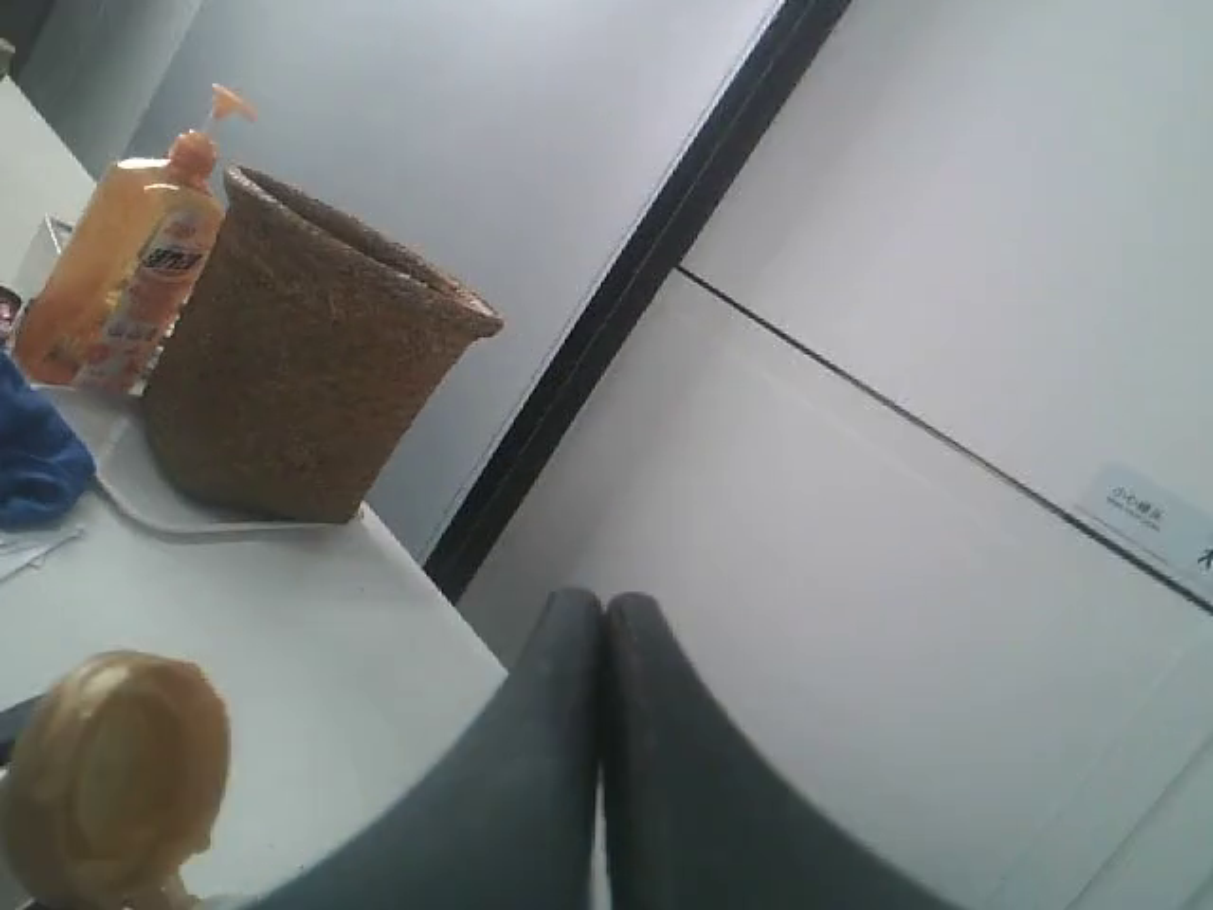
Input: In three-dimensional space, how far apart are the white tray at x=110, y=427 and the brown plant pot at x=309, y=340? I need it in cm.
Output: Best guess: 20.0 centimetres.
